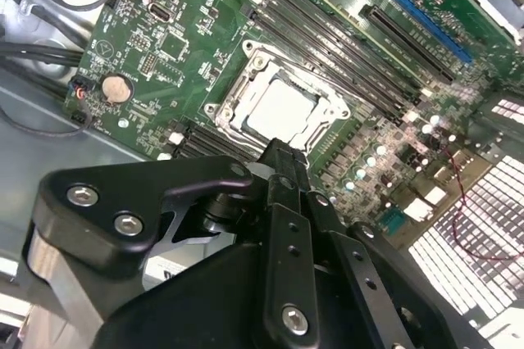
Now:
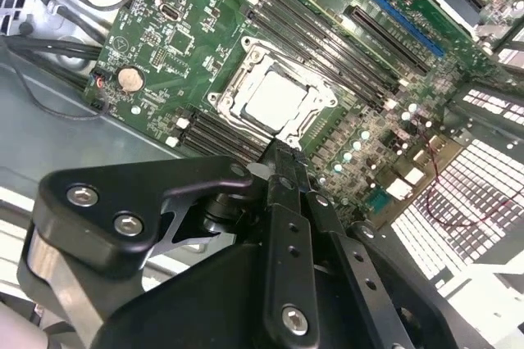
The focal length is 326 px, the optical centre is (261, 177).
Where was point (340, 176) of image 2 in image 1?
[352, 194]
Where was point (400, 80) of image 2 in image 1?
[422, 90]
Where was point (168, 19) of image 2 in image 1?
[158, 20]
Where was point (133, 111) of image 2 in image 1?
[120, 124]
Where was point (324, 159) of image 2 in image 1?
[334, 176]
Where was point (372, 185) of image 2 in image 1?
[387, 204]
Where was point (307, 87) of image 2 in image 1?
[316, 97]
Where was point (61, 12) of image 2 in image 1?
[36, 12]
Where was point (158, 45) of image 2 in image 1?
[148, 50]
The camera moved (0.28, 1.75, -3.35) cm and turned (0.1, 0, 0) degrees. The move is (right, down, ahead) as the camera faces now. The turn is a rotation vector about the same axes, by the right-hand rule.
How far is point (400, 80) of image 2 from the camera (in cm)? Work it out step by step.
Same point in image 1: (422, 90)
Lens distortion: small
Corrected for the turn = (422, 90) rotated by (-0.1, 0, 0) degrees = (422, 91)
Shift in x = 422 - 400 = 22 px
Pixels from centre = 422 - 261 = 161 px
Depth = (focal length * move right - pixels from centre * move ahead) / shift = (326 * 0.28 - 161 * (-3.35)) / 22 = (91.28 - (-539.35)) / 22 = 630.63 / 22 = 28.7 cm
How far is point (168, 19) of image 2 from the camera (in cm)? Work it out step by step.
Same point in image 1: (158, 20)
Lens distortion: small
Corrected for the turn = (158, 20) rotated by (-0.1, 0, 0) degrees = (158, 21)
Shift in x = 158 - 168 = -10 px
Pixels from centre = 158 - 261 = -103 px
Depth = (focal length * move right - pixels from centre * move ahead) / shift = (326 * 0.28 - (-103) * (-3.35)) / (-10) = (91.28 - 345.05) / (-10) = -253.77 / (-10) = 25.4 cm
